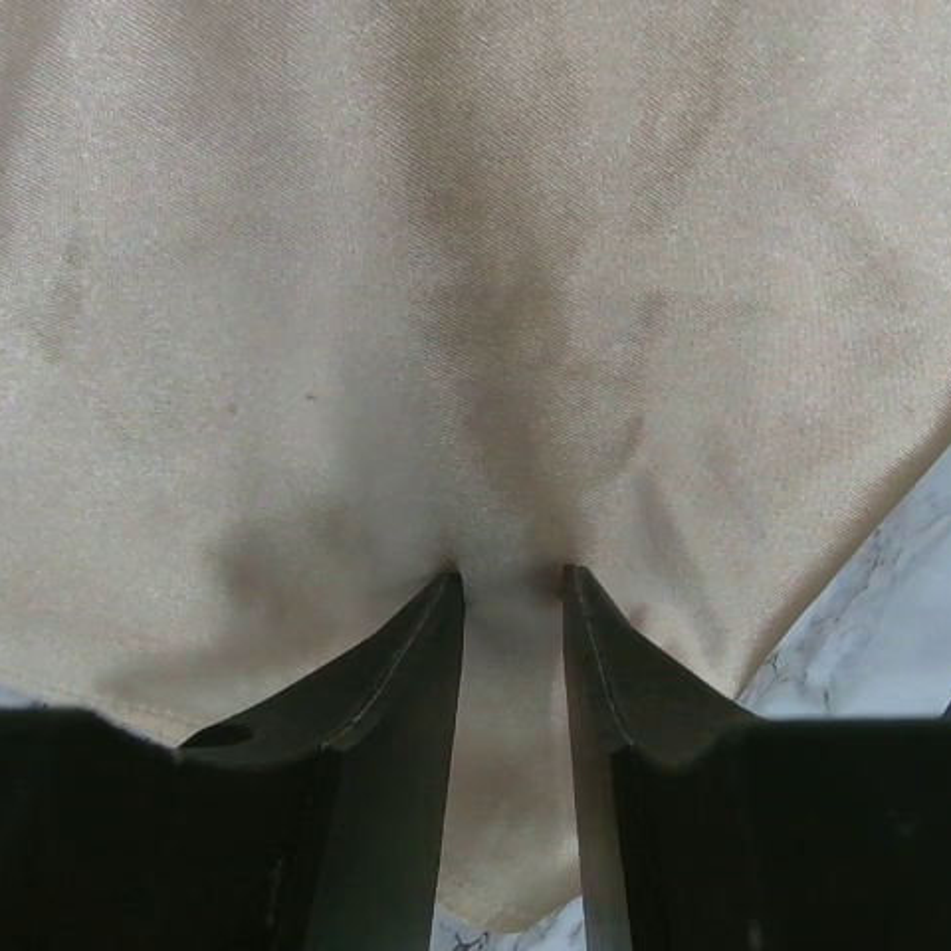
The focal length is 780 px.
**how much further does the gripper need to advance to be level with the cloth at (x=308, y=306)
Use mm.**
21mm.

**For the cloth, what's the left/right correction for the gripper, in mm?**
Left by 31mm.

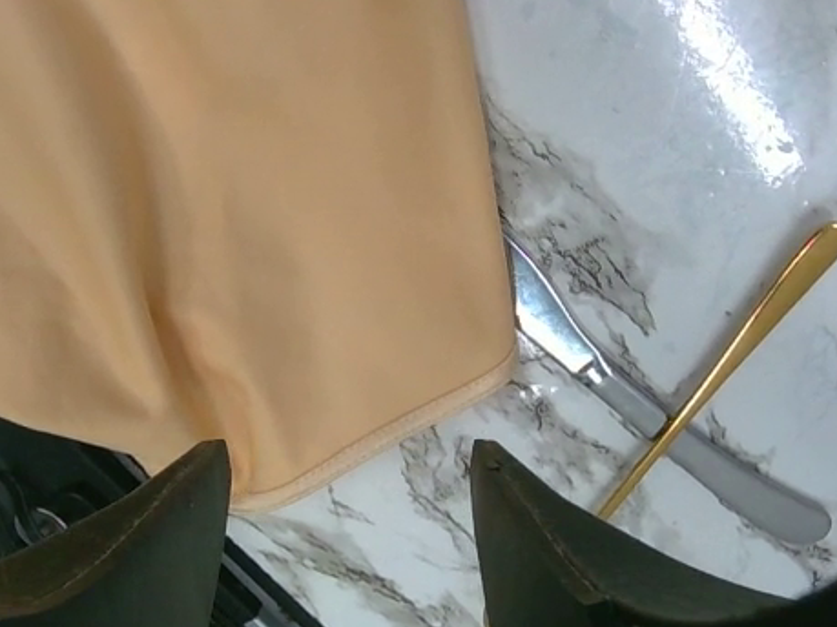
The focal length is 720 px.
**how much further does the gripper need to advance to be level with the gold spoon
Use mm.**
78mm.

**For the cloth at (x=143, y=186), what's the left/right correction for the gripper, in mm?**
Left by 73mm.

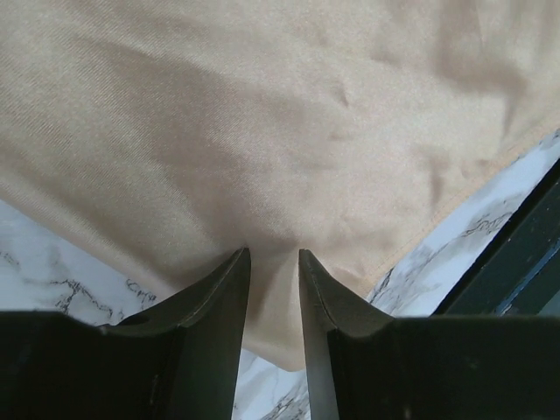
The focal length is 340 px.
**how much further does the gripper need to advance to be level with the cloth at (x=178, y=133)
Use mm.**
18mm.

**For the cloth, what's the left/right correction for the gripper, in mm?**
Left by 30mm.

